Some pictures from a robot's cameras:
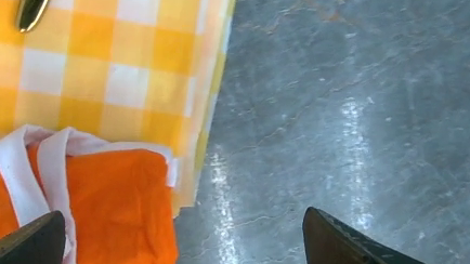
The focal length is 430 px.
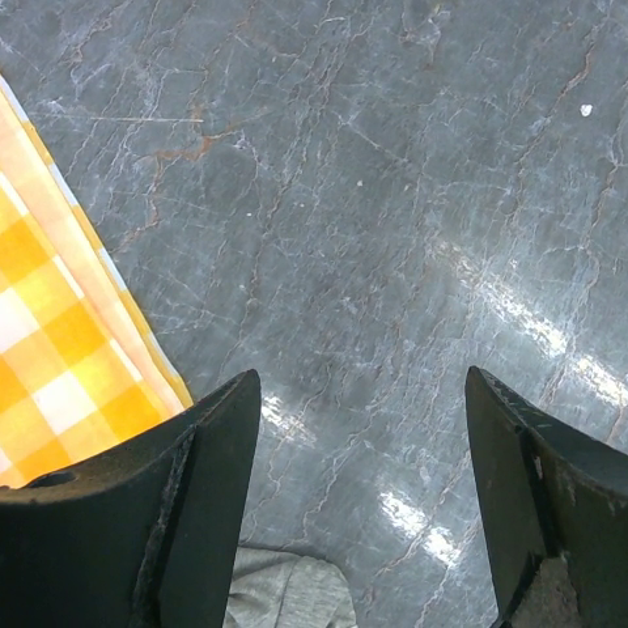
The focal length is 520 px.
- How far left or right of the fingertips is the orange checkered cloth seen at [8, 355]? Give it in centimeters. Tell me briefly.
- 18.8 centimeters to the left, approximately.
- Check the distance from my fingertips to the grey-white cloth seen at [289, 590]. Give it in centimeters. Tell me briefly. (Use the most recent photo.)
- 16.7 centimeters from the fingertips.
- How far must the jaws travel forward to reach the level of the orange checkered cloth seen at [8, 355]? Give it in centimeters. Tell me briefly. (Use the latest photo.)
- Looks like 7.4 centimeters.
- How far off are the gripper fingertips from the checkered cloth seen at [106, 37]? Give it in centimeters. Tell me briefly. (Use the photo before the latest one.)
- Estimated at 15.6 centimeters.
